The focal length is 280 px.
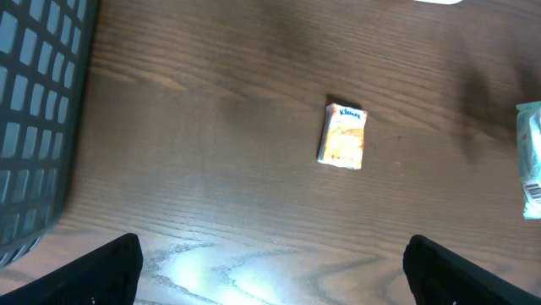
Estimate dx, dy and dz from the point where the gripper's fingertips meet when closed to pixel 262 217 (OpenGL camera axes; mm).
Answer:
(-12, -47, -251)

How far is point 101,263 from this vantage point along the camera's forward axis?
0.07 meters

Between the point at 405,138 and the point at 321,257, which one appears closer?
the point at 321,257

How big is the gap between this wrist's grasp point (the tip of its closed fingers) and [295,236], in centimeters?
26.7

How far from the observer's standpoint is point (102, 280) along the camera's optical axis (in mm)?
75

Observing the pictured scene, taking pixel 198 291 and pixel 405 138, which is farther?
pixel 405 138

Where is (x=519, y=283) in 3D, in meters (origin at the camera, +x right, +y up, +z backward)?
(0.353, -0.187, -0.390)

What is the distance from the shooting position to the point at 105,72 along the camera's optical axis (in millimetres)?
329

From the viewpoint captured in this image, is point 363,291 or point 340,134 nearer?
point 340,134

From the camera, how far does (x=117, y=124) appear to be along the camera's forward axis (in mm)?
328

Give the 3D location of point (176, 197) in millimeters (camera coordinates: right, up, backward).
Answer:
(-118, -54, -333)

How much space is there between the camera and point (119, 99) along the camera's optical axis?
12.97 inches

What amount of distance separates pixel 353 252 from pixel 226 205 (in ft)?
0.58

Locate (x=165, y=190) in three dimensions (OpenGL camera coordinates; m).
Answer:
(-0.130, -0.045, -0.331)

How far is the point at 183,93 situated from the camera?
0.34 metres

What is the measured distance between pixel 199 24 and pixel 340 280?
37.6 centimetres

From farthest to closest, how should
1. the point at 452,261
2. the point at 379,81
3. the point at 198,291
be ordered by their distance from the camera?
the point at 379,81 > the point at 198,291 > the point at 452,261

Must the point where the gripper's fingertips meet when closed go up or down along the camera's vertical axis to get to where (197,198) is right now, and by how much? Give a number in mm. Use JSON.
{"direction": "down", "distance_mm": 22}

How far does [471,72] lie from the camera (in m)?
0.40

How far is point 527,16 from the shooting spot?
418 millimetres

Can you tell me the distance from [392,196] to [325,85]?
0.576 feet

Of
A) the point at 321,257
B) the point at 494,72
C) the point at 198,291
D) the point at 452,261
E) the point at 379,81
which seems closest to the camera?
the point at 452,261

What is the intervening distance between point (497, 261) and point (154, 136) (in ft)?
1.64

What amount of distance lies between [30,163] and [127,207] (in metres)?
0.11

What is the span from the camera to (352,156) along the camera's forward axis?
0.34 meters

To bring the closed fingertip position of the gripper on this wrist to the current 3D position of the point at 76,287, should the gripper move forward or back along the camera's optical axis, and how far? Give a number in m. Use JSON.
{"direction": "back", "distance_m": 0.030}

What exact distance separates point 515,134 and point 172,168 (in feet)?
1.61
